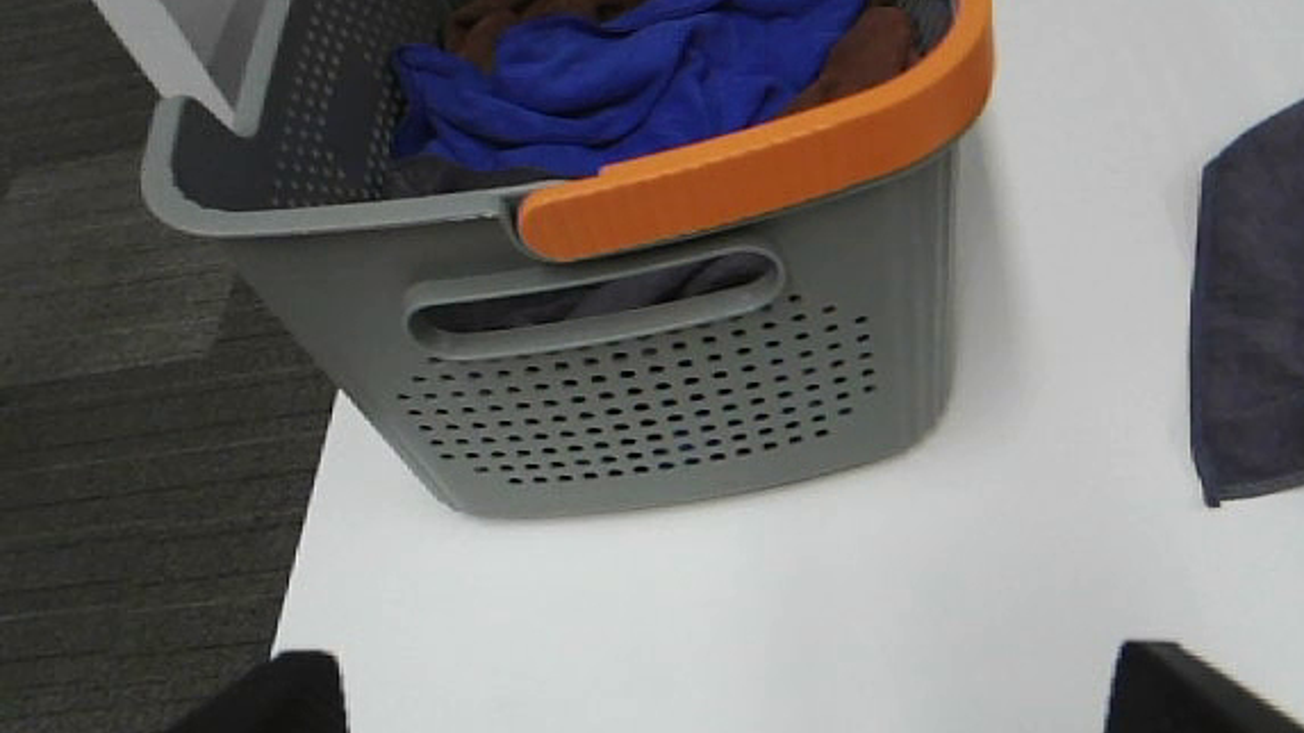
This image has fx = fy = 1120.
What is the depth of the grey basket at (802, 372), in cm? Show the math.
Physical size ≈ 29.8 cm
Opposite edges: (169, 98), (930, 426)
Size in pixels = √((930 - 169)² + (426 - 98)²) = 829 px
Depth = focal length · physical size / size in pixels = 1120 · 29.8 / 829 = 40.3 cm
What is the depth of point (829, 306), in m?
0.373
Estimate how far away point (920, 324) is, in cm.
39.9
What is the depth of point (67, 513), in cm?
155.2
